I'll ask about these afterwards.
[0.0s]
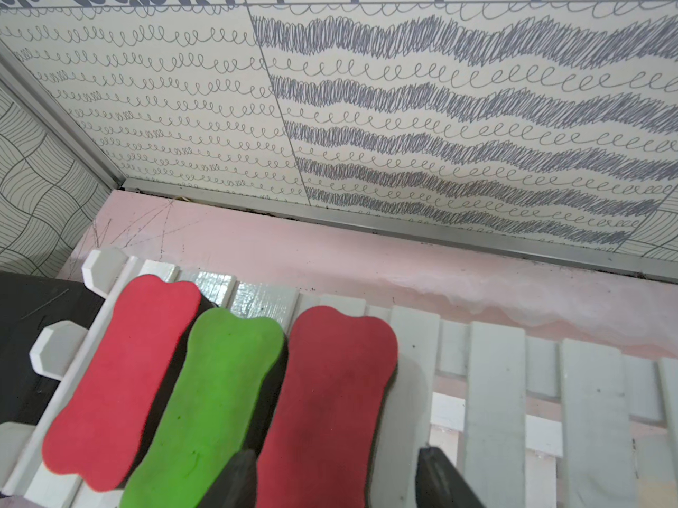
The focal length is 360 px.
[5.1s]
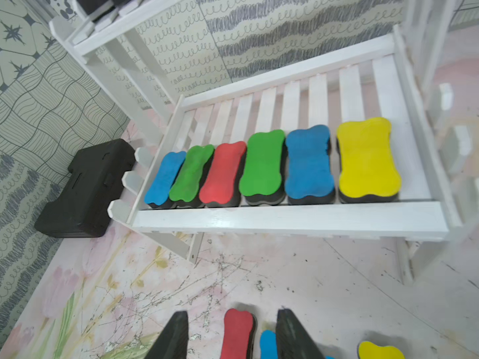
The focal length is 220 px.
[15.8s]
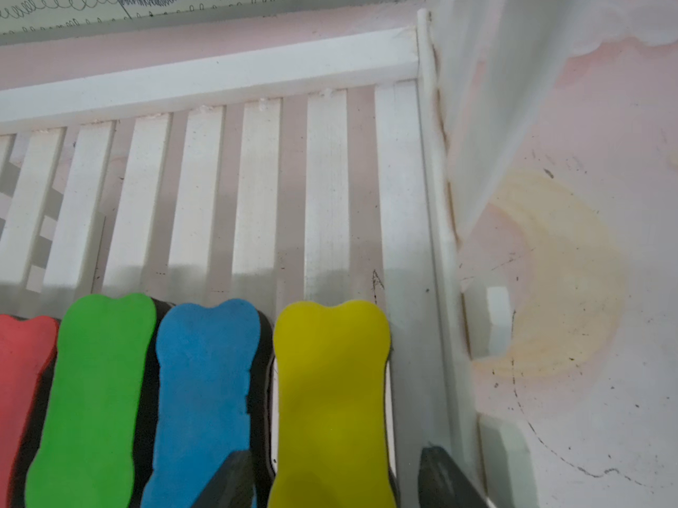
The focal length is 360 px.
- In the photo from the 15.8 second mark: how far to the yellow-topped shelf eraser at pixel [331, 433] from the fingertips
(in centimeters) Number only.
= 1.3
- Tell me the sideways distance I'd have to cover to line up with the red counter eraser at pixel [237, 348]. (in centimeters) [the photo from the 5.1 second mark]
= right 0.8
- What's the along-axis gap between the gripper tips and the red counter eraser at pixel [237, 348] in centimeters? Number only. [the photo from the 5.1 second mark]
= 9.7
